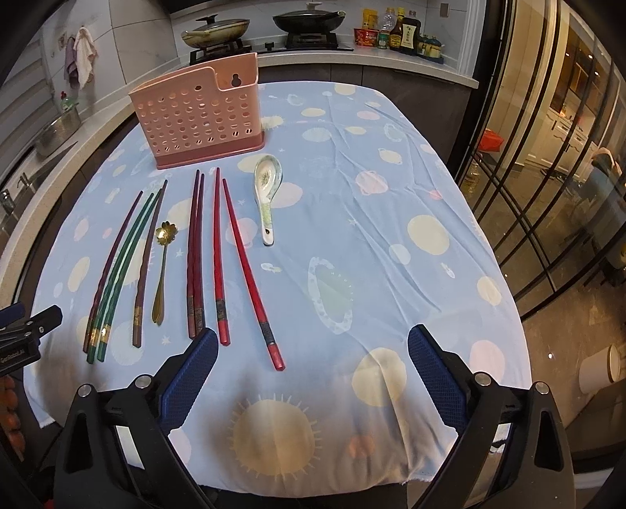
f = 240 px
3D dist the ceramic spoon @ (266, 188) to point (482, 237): 267 mm
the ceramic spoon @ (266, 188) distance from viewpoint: 266 mm
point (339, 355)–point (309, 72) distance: 914 mm
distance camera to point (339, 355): 176 mm
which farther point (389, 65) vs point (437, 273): Point (389, 65)
